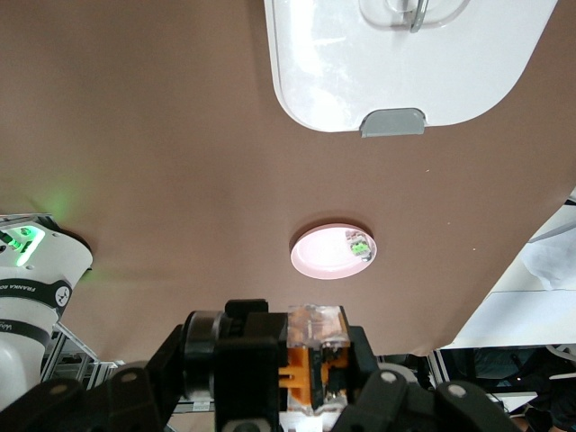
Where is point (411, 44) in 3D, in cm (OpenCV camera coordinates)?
(10.4, -15.2, 29.9)

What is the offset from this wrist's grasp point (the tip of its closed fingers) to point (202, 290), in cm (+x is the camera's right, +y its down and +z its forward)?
(-20.9, 11.3, 70.3)

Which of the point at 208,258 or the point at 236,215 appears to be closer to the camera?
the point at 236,215

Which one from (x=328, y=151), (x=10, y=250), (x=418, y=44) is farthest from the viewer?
(x=10, y=250)

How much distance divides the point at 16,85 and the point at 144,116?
0.16 meters

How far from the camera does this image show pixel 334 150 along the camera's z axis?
0.56m

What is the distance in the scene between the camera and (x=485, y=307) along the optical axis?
1020 millimetres

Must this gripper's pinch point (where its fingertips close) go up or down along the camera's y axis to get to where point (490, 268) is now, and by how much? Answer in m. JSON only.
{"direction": "down", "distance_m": 0.058}

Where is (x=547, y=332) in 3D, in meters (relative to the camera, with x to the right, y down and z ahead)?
(0.875, 0.384, 1.179)

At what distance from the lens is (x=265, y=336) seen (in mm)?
127

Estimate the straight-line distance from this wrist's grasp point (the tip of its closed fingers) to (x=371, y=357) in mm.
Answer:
55

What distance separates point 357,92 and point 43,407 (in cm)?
31.9

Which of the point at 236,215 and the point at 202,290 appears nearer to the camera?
the point at 236,215

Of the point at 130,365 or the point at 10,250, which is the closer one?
the point at 130,365

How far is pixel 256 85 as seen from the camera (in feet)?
1.57

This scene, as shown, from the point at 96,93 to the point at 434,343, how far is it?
3.931 feet

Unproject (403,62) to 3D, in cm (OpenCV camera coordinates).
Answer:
(10.1, -14.1, 31.0)

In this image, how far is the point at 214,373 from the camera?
122mm

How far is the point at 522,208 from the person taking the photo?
0.69 meters

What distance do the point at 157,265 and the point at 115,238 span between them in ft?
0.37

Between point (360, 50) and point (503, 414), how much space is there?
0.944ft

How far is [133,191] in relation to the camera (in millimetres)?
613

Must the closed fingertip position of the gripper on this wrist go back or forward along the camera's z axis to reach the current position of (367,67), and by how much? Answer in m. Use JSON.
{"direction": "forward", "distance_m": 0.148}

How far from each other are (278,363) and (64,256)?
69.2cm

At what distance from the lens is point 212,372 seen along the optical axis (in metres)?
0.12

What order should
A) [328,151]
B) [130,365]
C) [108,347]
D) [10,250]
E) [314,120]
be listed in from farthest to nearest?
[108,347] → [10,250] → [328,151] → [314,120] → [130,365]

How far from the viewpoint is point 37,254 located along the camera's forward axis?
63.3 centimetres
